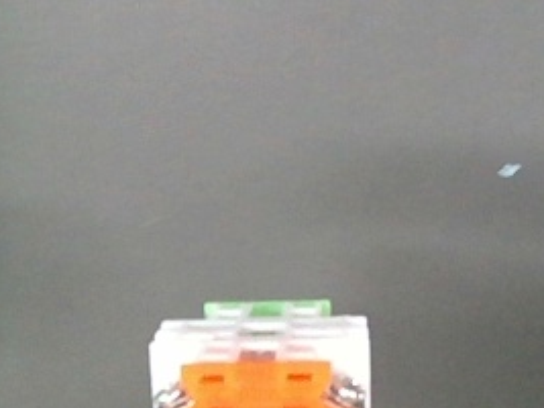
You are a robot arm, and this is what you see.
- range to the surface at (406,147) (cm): 32.0
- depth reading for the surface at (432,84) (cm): 31.2
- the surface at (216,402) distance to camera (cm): 12.8
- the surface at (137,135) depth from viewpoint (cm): 33.0
